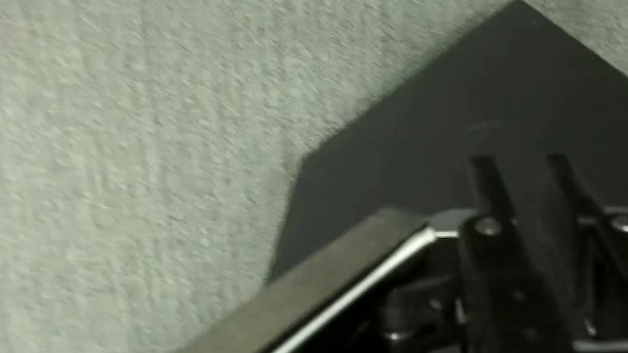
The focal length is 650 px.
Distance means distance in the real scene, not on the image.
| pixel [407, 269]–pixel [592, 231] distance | 4 centimeters |
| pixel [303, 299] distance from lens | 11 centimeters |
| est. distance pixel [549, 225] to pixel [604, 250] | 4 centimeters |
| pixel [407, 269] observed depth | 12 centimeters |
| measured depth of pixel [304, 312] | 10 centimeters |
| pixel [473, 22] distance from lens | 78 centimeters |
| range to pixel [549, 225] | 15 centimeters |
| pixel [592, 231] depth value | 12 centimeters |
